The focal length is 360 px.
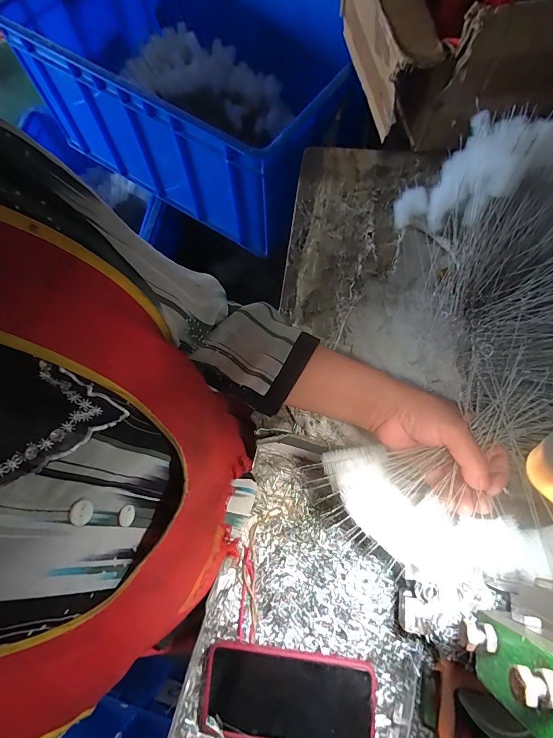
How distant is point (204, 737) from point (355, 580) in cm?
21.1

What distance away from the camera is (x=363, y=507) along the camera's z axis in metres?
0.32

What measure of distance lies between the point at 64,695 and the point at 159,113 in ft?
2.40

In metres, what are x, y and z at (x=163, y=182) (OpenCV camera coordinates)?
(-0.235, -0.387, 0.791)

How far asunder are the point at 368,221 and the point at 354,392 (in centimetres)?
30.6

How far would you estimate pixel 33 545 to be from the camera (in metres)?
0.17

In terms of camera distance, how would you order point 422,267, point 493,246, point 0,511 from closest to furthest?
point 0,511, point 493,246, point 422,267

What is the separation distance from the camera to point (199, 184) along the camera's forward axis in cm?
71.4

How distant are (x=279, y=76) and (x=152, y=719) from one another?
4.520 ft

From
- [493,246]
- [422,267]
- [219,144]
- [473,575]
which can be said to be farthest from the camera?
[219,144]

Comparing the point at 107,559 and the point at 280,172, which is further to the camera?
the point at 280,172

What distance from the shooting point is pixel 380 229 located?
526 millimetres

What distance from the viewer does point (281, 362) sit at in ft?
1.13

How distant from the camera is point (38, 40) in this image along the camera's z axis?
2.125 feet

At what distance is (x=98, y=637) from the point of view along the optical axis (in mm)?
208

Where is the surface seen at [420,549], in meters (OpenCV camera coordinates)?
(0.124, 0.156, 0.302)

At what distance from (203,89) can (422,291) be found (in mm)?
636

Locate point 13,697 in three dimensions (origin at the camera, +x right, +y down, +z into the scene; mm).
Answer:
(-132, 166, 176)

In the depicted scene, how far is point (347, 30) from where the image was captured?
0.60 meters

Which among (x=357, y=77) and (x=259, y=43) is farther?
(x=259, y=43)

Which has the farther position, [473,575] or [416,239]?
[416,239]

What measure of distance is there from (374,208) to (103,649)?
22.46 inches

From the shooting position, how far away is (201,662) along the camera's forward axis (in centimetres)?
35.9
